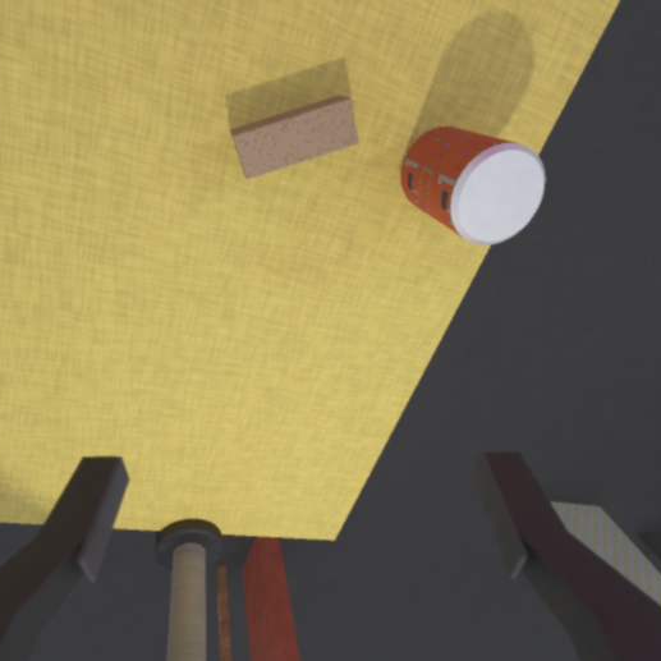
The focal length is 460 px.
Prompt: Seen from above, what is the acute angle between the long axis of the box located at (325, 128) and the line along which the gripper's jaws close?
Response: 14°.

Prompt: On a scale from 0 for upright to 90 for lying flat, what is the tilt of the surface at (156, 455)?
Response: 90°.

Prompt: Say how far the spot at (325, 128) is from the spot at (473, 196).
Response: 13 cm.

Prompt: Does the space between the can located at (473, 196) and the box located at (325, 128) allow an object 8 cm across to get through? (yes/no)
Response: No.

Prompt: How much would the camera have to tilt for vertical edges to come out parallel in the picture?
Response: 57°.

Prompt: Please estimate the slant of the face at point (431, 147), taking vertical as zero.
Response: 0°.

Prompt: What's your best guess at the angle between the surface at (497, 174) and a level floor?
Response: 0°.

